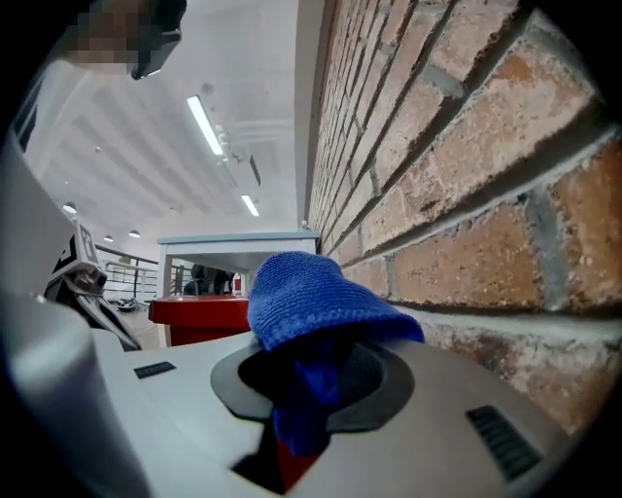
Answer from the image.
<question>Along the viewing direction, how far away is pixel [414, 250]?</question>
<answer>Looks like 10.2 cm.</answer>
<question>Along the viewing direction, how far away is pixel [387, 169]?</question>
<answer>Looks like 13.1 cm.</answer>
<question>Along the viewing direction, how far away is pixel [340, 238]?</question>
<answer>Looks like 32.1 cm.</answer>
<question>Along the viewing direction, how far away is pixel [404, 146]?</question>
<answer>Looks like 10.0 cm.</answer>
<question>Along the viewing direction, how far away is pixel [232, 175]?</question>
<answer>Looks like 286.7 cm.</answer>
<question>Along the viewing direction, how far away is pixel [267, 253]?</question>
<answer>Looks like 61.5 cm.</answer>
